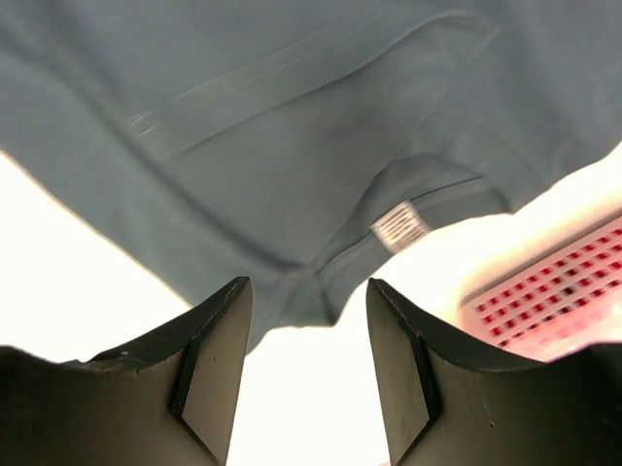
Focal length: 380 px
- How far back from the lens is the spot at pixel (x=289, y=112) (cm)?
= 20.2
- Under 8 cm from the camera, the spot at pixel (x=224, y=116)? Return a boolean.
= false
- does the spot at pixel (x=389, y=383) sit further than 20 cm away from the lens
Return a boolean.
= false
- Depth order question: does the spot at pixel (x=531, y=158) come after the spot at pixel (x=168, y=108) going away from the camera? Return a boolean.
= true
- how far between the spot at pixel (x=389, y=383) and the spot at pixel (x=350, y=96)
Give it in cm.
= 15.0
